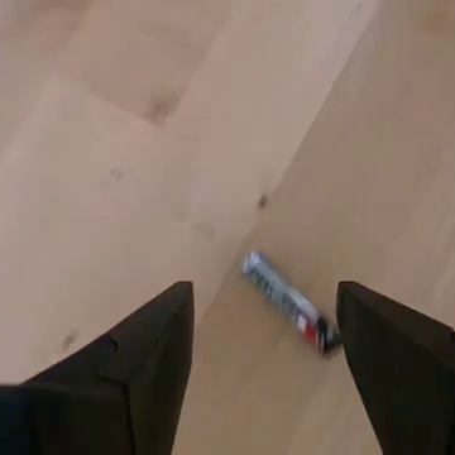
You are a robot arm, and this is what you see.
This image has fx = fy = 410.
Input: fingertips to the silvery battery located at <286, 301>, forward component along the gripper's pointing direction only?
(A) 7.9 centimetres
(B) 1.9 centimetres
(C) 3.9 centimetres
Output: C
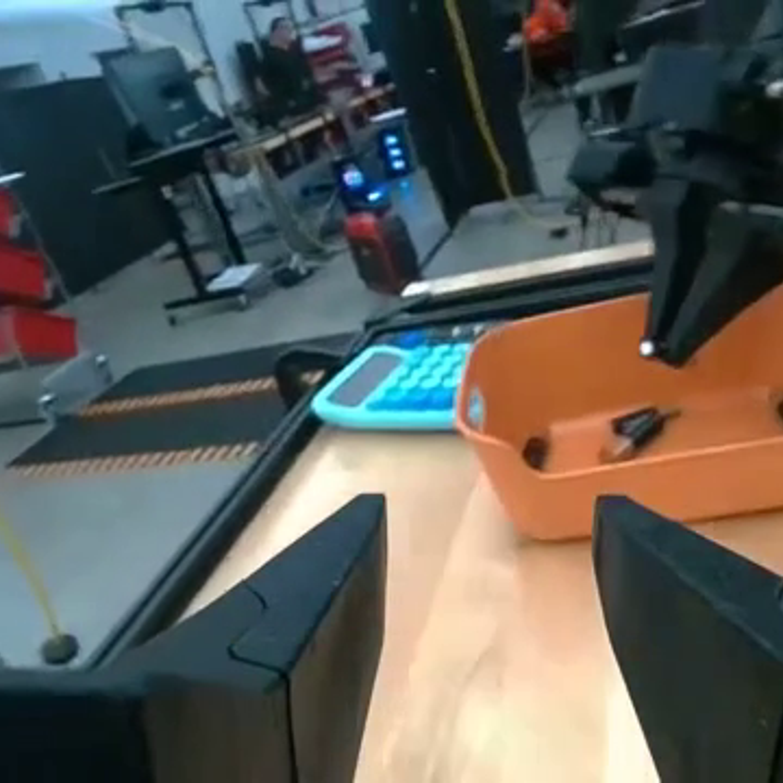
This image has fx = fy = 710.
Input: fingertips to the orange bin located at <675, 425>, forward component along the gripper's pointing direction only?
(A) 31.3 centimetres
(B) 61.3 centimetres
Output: A
